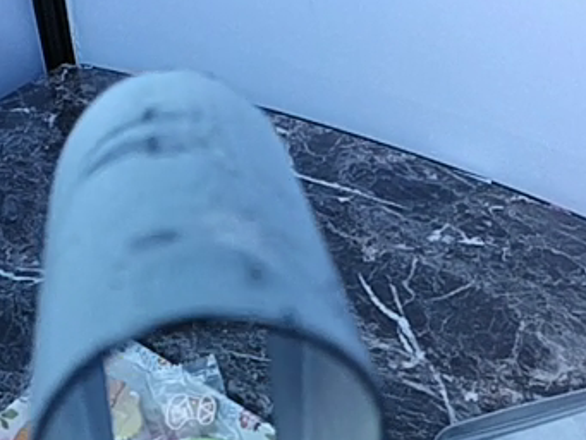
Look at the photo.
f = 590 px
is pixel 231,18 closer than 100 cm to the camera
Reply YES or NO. YES.
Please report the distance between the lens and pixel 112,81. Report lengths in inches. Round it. 25 in.
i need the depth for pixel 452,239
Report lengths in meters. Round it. 0.43 m.
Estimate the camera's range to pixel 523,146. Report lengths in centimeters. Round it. 49 cm.
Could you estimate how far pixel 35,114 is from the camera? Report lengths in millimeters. 569 mm.
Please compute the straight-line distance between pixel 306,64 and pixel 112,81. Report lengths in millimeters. 222 mm.
